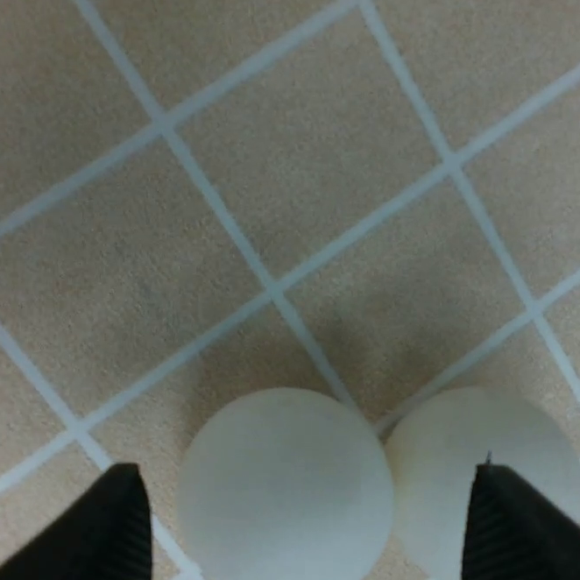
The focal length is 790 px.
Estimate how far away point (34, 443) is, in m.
0.150
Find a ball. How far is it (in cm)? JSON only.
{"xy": [285, 478], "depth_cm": 13.1}
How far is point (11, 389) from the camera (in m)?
0.147
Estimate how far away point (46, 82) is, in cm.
14.3
